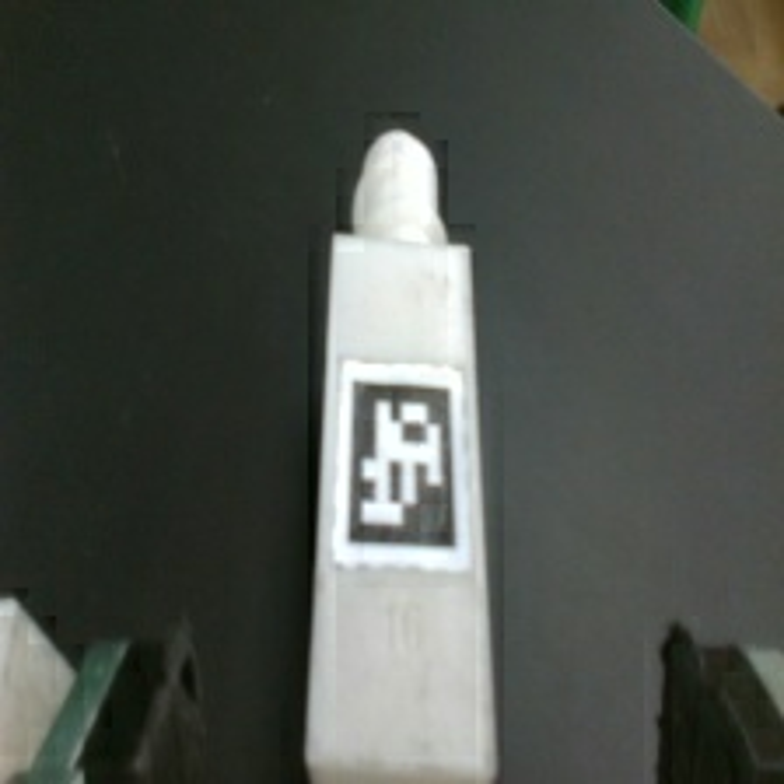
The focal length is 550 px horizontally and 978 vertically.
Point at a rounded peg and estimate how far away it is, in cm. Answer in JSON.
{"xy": [400, 169], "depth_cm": 13.6}
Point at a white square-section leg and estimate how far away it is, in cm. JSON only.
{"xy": [397, 456], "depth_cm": 10.5}
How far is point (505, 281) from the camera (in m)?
0.160
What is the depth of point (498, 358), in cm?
15.1
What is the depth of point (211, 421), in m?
0.140
